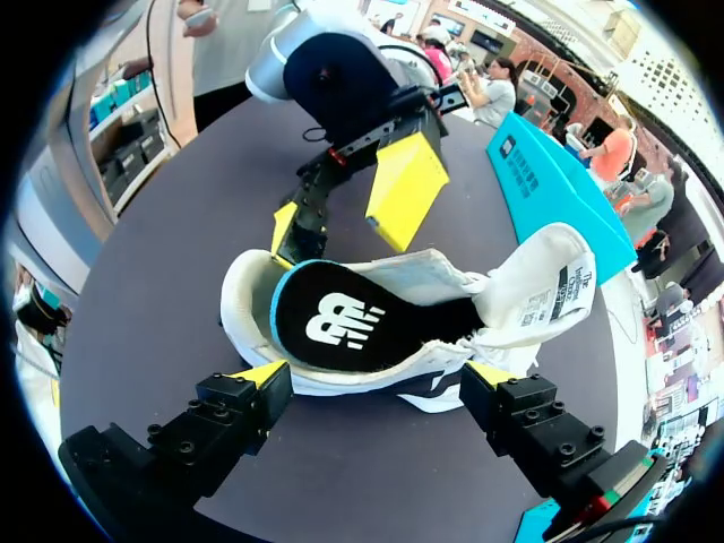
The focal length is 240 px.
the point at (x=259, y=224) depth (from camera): 24.9 cm.
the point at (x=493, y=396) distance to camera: 7.3 cm.
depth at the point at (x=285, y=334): 11.6 cm.
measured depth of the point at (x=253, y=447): 6.1 cm.
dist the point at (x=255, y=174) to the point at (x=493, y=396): 36.1 cm.
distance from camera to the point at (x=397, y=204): 9.5 cm.
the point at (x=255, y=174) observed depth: 28.7 cm.
